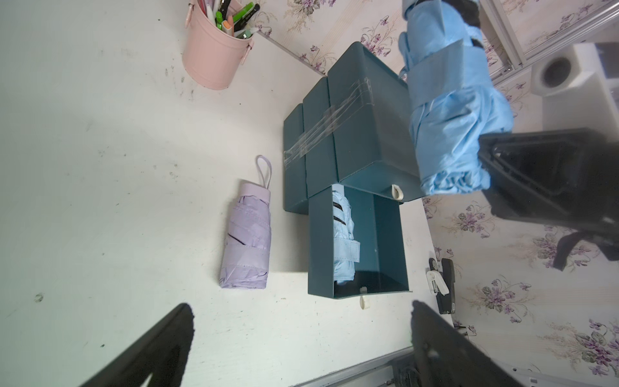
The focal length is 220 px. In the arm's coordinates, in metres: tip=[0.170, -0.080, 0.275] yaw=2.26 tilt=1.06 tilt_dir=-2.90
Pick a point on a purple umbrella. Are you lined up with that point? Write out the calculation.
Purple umbrella: at (243, 273)
Where the gripper would land if it went straight down: (183, 304)
Offset right in the picture ≈ 0.063 m
Offset up in the picture ≈ 0.037 m
Picture right, in the arm's axes = (cos(yaw), sin(yaw)) = (cos(2.26), sin(2.26)) = (-0.636, 0.772)
Picture up, in the arm's axes = (-sin(yaw), cos(yaw)) = (-0.772, -0.636)
Move = offset right * picture right + offset up * picture up = 0.063 * (-0.636, 0.772) + 0.037 * (-0.772, -0.636) = (-0.069, 0.025) m
New position = tip + move = (0.170, -0.080) + (-0.069, 0.025) = (0.101, -0.055) m
Length of the move = sqrt((-0.069)^2 + 0.025^2) = 0.073 m
Lined up (within 0.02 m)? 0.073 >= 0.02, so no
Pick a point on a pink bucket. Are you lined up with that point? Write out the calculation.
Pink bucket: at (213, 55)
Where the gripper would land if it went straight down: (183, 304)
Offset right in the picture ≈ -0.041 m (as if seen from straight overhead; perspective puts the point's pixel right of the landing spot)
Offset up in the picture ≈ 0.353 m
Picture right, in the arm's axes = (cos(yaw), sin(yaw)) = (cos(2.26), sin(2.26)) = (-0.636, 0.772)
Picture up, in the arm's axes = (-sin(yaw), cos(yaw)) = (-0.772, -0.636)
Move = offset right * picture right + offset up * picture up = -0.041 * (-0.636, 0.772) + 0.353 * (-0.772, -0.636) = (-0.246, -0.256) m
New position = tip + move = (0.170, -0.080) + (-0.246, -0.256) = (-0.076, -0.336) m
Length of the move = sqrt((-0.246)^2 + (-0.256)^2) = 0.355 m
Lined up (within 0.02 m)? 0.355 >= 0.02, so no
